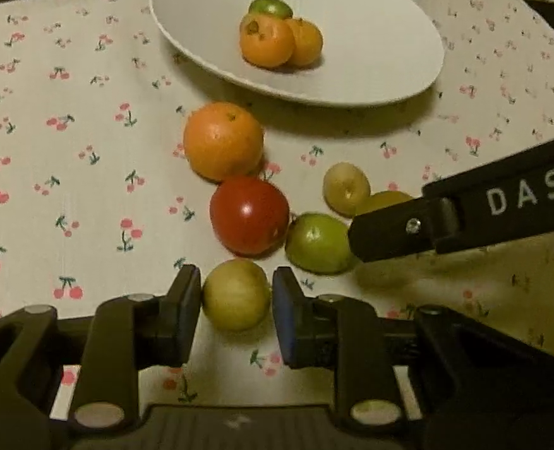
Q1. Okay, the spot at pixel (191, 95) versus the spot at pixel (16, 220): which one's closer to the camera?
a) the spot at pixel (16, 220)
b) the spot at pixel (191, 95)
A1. a

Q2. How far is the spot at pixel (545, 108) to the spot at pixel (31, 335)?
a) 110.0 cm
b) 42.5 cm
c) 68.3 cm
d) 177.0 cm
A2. b

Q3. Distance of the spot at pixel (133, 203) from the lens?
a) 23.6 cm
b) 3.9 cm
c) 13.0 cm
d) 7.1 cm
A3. a

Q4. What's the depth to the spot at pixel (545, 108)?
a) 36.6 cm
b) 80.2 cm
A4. a

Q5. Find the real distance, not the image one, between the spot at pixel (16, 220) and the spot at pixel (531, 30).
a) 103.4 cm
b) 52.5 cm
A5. b

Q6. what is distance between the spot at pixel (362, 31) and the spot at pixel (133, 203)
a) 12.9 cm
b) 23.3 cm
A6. b

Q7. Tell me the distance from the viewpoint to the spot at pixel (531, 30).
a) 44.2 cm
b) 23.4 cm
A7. a

